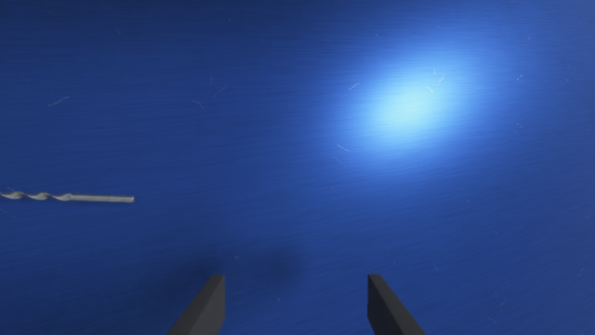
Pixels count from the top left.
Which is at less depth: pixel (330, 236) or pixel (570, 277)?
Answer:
Pixel (330, 236).
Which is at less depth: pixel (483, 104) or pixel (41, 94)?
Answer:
Pixel (41, 94).
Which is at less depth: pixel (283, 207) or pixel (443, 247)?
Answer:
Pixel (283, 207).
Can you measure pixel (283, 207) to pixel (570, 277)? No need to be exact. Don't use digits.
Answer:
Twenty-eight centimetres.
